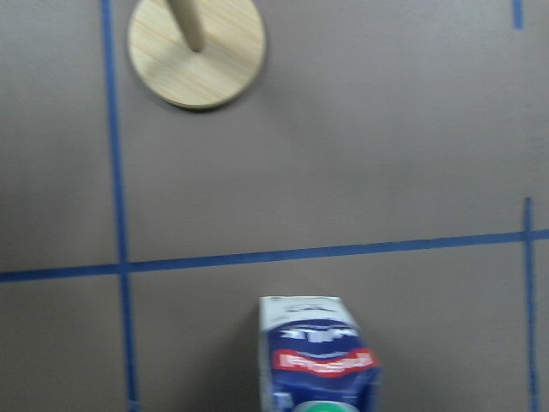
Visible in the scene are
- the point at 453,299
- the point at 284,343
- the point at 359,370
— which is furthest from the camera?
the point at 453,299

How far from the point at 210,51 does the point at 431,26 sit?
211mm

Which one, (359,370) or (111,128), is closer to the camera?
(359,370)

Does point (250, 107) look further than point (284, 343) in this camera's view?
Yes

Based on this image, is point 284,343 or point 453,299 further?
point 453,299

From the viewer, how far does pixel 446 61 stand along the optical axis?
1.256 ft

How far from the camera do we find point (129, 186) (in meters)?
0.372

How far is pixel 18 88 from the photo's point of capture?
1.198ft

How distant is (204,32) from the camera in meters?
0.359

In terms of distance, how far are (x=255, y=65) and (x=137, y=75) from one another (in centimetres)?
10.9

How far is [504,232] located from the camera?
39.0 cm

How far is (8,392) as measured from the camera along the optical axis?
1.219 feet

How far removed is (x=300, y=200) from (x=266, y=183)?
1.44 inches

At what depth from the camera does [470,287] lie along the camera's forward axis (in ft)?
1.279

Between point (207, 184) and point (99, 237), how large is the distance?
0.366ft

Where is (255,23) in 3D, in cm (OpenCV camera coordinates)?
(-1.8, -17.0, 36.8)

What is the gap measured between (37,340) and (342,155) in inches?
13.20

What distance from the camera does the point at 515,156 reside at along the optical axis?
388 mm

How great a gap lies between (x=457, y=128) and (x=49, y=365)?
44.8cm

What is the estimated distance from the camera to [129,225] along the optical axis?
1.224 ft

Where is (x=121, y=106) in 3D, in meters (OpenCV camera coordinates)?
(-0.142, -0.094, 0.370)

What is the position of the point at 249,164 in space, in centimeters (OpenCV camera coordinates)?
(-2.4, -4.2, 37.7)

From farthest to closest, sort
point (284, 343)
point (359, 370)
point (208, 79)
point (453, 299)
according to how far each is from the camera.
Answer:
point (453, 299)
point (208, 79)
point (284, 343)
point (359, 370)
